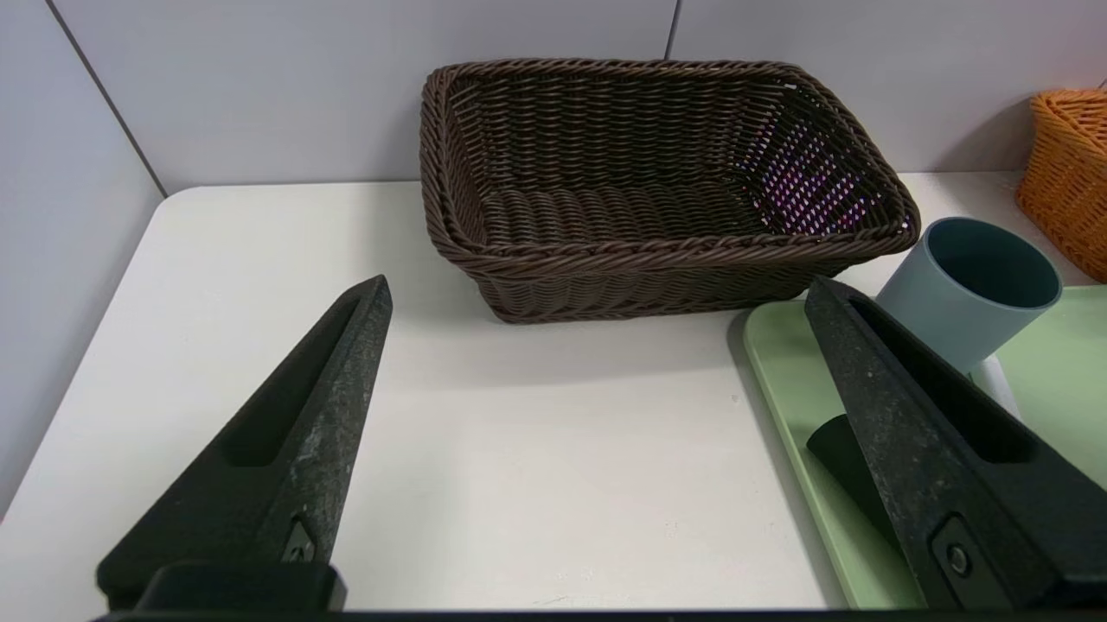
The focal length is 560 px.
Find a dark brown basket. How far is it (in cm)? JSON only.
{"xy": [647, 188], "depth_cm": 47.2}
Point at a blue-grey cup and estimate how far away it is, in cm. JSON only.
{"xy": [947, 301], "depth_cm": 29.6}
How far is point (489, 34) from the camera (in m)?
0.391
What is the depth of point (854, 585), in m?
0.288
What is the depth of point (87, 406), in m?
0.329
